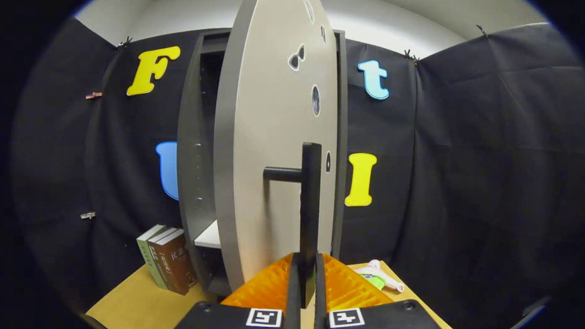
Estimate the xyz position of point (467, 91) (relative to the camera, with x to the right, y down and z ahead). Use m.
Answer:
(0.842, -0.423, 0.678)

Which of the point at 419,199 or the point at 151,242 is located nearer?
the point at 151,242

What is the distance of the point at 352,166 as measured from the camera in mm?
1021

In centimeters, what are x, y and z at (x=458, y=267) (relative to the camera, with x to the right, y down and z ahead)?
(86.5, 62.8, 69.0)

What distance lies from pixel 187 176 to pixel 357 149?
0.818 metres

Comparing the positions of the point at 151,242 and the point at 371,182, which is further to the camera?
the point at 371,182

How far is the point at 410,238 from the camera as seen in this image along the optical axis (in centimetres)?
104.4

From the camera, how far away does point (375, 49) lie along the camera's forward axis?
3.290 ft

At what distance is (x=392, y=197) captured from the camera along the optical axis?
1.073 m

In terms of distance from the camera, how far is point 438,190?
3.068 ft

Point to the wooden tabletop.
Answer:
(136, 309)

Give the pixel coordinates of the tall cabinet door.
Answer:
[269,142]

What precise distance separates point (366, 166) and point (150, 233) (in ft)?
3.403

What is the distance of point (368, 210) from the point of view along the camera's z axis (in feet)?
3.473

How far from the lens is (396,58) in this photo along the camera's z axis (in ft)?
3.365

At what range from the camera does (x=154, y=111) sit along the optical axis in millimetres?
823

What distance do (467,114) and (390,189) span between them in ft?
2.103

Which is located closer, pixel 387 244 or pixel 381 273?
pixel 381 273

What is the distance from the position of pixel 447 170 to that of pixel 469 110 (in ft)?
1.263
